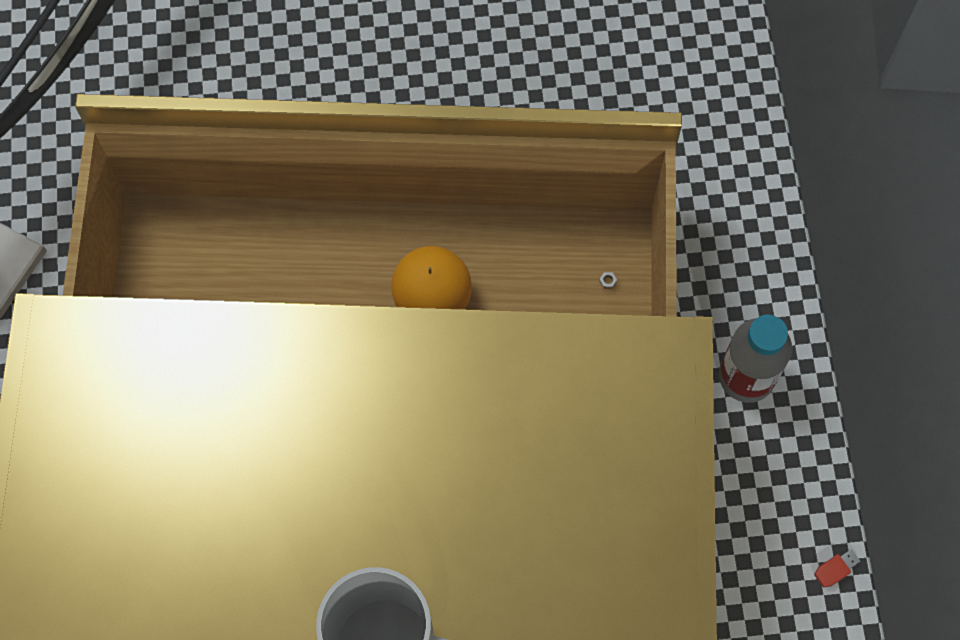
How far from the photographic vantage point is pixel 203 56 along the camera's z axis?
1.457 m

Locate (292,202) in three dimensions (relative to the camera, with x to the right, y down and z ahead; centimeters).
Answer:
(-16.5, -10.4, 138.8)

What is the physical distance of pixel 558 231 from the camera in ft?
4.520

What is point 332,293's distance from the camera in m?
1.359

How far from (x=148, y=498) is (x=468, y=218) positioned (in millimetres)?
403

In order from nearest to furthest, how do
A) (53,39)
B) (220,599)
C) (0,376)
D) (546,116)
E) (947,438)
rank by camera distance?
(220,599) < (546,116) < (0,376) < (53,39) < (947,438)

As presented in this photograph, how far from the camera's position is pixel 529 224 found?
1.380 meters

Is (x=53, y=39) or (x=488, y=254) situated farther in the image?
(x=53, y=39)

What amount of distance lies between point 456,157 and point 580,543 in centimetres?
35.5

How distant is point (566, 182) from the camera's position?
1.336 meters

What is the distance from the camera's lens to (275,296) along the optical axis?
1358 millimetres

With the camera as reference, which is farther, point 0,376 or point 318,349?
point 0,376

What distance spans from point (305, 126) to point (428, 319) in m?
0.210

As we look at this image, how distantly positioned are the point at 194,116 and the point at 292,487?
0.326 m

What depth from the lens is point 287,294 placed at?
1.359 meters

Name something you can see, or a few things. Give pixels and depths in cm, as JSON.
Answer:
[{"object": "plug", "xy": [836, 568], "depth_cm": 128.3}]

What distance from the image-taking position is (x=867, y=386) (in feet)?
7.124

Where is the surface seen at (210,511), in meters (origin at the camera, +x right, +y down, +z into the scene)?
(-0.193, 0.137, 1.128)
